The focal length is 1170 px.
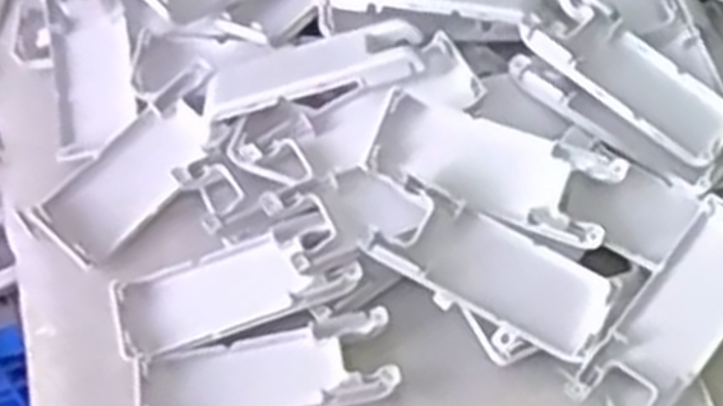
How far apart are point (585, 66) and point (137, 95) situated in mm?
205

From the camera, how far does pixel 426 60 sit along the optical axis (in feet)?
1.729

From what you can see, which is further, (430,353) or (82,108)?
(82,108)

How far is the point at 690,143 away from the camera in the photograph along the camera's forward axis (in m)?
0.497

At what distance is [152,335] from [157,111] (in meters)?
0.108

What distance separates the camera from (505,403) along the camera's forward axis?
46.4 centimetres

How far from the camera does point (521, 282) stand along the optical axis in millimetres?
480

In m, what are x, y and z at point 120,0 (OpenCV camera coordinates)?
(-0.116, -0.097, 0.578)

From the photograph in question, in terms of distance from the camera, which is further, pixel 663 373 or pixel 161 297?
pixel 161 297

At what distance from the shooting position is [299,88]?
52.1 cm

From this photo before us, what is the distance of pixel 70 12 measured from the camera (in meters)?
0.583

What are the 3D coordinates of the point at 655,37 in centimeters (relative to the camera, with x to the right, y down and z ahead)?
(13.7, -7.7, 54.1)

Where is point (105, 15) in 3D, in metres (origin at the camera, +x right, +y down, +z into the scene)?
(-0.123, -0.090, 0.579)

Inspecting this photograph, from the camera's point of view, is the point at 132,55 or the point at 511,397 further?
the point at 132,55

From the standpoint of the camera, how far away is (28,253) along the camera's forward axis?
0.551m

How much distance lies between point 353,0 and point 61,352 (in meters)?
0.202

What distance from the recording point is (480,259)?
48.3 centimetres

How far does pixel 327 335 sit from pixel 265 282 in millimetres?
35

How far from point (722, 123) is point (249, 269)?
21.4 cm

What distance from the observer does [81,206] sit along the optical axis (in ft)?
1.745

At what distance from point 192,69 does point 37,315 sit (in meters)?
0.130

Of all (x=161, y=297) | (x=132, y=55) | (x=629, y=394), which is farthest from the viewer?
(x=132, y=55)

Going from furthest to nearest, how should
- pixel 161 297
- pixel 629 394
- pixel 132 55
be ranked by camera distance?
pixel 132 55
pixel 161 297
pixel 629 394
